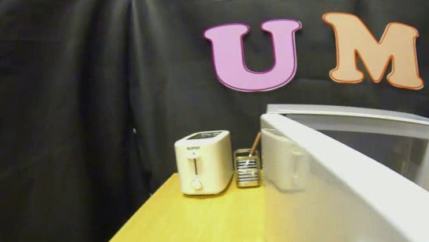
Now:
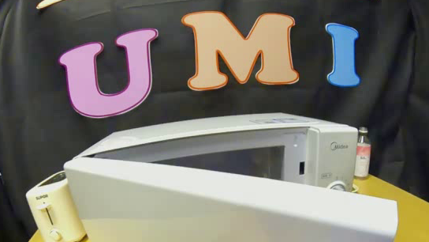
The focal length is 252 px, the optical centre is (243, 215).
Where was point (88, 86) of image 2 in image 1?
[234, 62]
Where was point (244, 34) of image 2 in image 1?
[377, 38]
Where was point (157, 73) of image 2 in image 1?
[301, 60]
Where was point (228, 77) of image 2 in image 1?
[364, 74]
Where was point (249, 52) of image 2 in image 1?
[382, 55]
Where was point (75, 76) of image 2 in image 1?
[221, 51]
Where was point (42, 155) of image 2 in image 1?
[182, 116]
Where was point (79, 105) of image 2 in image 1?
[224, 77]
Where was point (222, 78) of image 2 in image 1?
[359, 75]
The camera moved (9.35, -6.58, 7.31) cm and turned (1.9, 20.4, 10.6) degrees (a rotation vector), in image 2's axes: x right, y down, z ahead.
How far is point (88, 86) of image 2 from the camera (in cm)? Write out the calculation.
Same point in image 1: (234, 62)
Lens distortion: too large to triangulate
Depth by eye ≈ 52.5 cm
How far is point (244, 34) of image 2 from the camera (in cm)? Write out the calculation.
Same point in image 1: (377, 38)
Lens distortion: too large to triangulate
Depth by eye ≈ 56.0 cm
